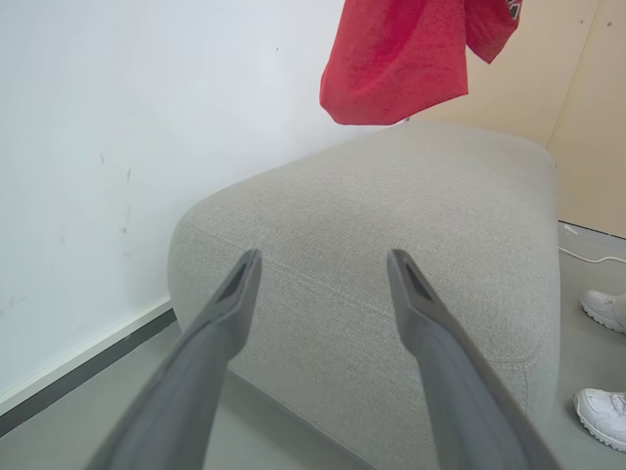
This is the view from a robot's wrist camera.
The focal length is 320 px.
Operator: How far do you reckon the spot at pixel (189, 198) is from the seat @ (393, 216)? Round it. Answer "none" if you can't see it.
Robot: 43 cm
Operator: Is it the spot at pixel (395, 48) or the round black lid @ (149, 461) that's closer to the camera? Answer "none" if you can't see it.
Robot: none
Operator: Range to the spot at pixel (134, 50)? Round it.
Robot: 50 cm
